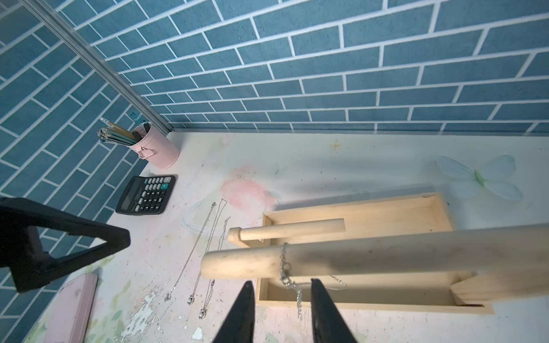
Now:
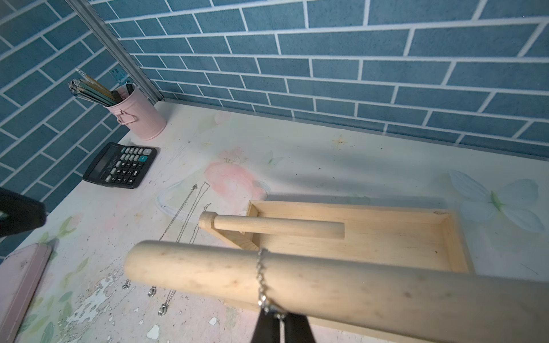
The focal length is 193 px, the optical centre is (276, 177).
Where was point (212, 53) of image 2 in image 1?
[214, 85]
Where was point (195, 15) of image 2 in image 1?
[197, 57]
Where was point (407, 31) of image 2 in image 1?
[378, 48]
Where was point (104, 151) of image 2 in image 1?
[130, 185]
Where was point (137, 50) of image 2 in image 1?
[147, 91]
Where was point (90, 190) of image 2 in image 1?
[122, 221]
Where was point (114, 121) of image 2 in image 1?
[134, 157]
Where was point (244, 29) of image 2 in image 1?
[241, 63]
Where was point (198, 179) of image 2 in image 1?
[216, 197]
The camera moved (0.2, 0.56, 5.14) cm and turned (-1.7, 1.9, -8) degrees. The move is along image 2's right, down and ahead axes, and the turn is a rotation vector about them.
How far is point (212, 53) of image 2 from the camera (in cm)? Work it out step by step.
Match in image 1: (214, 85)
Lens distortion: small, but non-square pixels can throw off triangulation
Estimated depth: about 45.7 cm
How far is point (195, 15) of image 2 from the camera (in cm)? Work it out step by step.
Match in image 1: (197, 57)
Lens distortion: small, but non-square pixels can throw off triangulation
Estimated depth: about 39.8 cm
